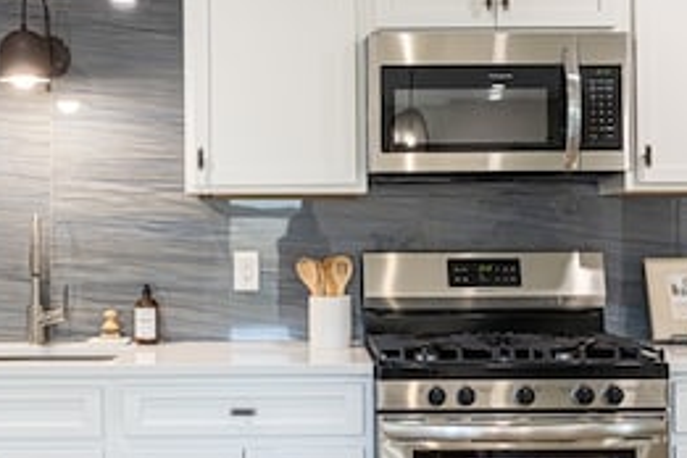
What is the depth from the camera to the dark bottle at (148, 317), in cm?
365.8
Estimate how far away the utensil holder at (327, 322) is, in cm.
341.6
